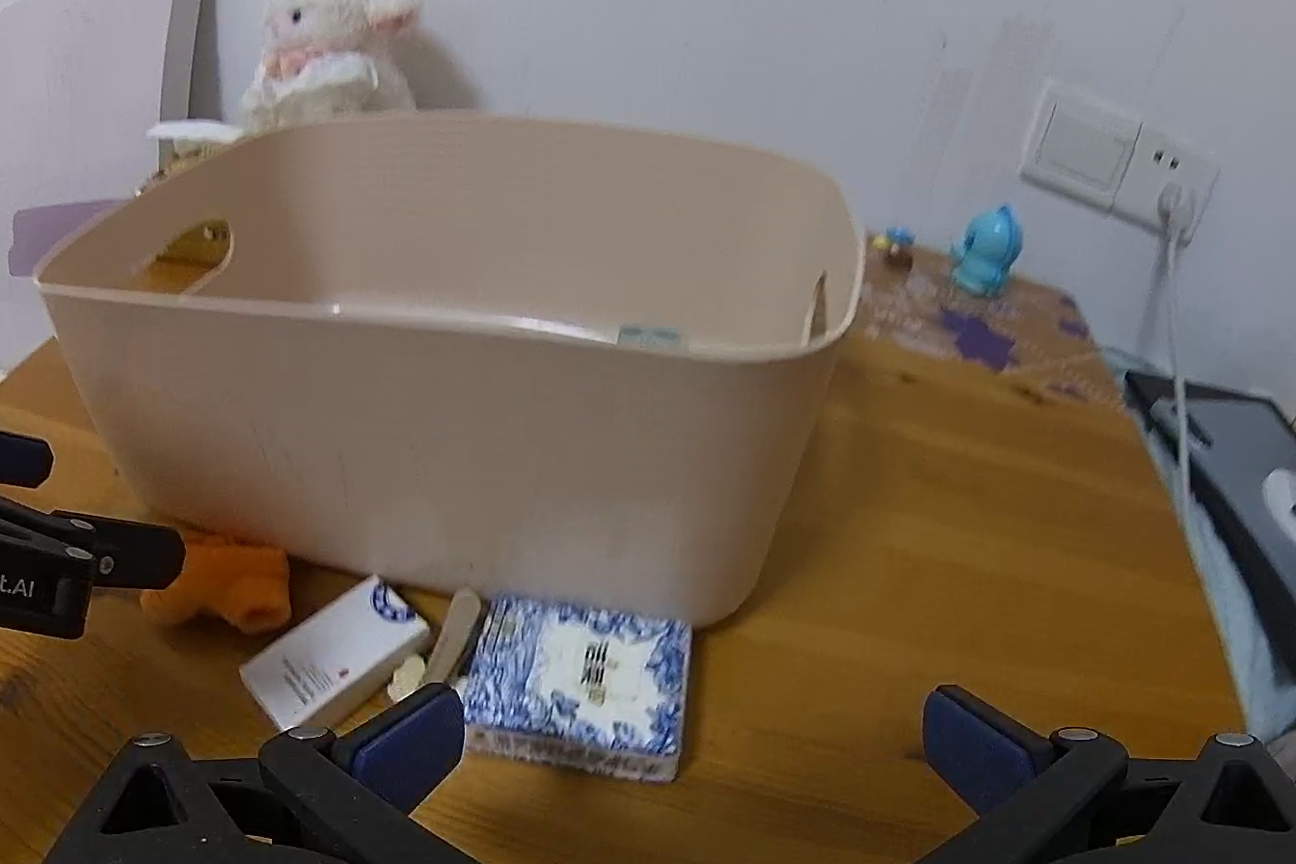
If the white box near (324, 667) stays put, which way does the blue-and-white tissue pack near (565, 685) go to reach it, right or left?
left
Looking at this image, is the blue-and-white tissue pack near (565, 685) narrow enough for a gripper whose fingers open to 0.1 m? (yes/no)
yes
